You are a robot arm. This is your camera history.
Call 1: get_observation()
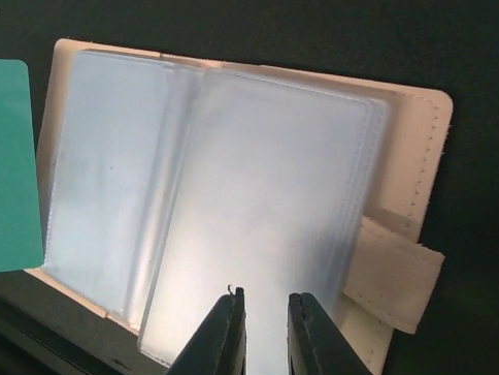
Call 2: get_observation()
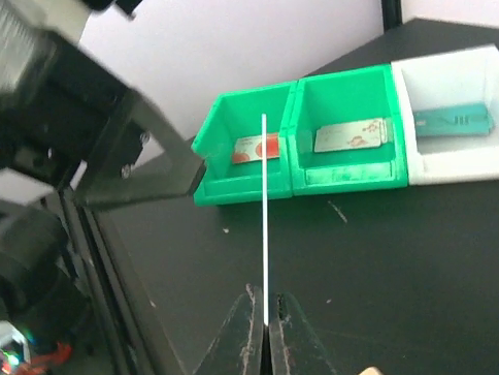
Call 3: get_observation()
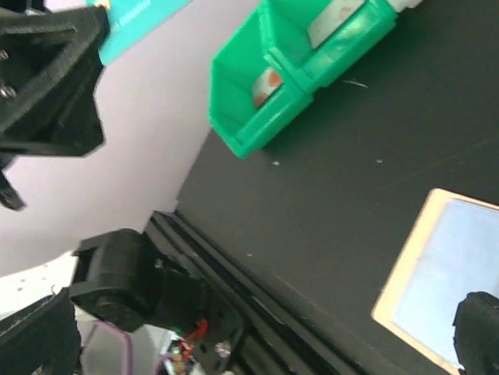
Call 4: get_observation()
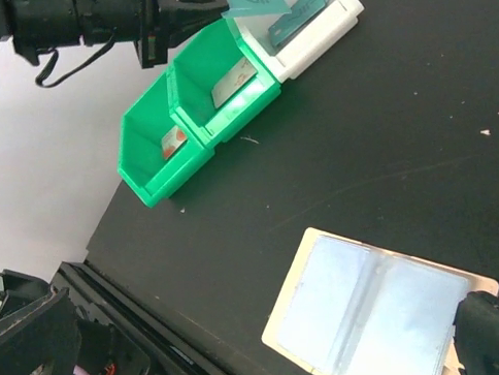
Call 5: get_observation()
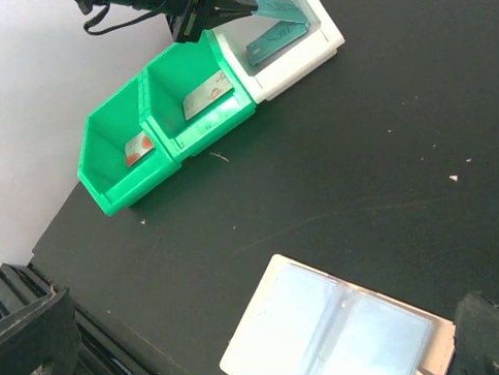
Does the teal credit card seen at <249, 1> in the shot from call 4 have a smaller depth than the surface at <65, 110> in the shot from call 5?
yes
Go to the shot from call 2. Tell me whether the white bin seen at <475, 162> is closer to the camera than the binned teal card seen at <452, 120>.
yes
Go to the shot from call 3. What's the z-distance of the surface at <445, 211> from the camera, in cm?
27.8
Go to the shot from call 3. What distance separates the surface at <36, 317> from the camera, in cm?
8.1
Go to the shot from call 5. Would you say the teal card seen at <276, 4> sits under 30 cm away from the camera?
no
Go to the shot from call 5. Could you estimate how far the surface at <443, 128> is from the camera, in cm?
33.4
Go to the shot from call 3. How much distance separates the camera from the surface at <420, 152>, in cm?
32.1
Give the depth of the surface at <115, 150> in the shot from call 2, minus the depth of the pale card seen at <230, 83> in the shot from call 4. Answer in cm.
-39.6
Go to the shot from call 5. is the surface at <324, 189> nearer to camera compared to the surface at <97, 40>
yes
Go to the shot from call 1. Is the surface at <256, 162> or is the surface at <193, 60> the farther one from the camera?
surface at <193, 60>
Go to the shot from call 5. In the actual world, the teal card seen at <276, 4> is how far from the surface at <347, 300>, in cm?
38.6
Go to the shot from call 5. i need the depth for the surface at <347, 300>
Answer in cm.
29.7
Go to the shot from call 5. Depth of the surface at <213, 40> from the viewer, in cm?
49.8
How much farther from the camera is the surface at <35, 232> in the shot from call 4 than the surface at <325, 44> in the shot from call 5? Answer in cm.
27.3
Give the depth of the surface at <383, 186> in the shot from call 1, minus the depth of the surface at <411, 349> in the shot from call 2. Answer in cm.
-20.0
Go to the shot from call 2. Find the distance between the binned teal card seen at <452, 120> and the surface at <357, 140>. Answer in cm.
11.9
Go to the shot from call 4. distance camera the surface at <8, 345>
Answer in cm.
7.2
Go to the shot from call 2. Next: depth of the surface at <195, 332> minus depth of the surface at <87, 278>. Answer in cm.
-8.3
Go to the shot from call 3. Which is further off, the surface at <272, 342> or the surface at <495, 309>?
surface at <272, 342>
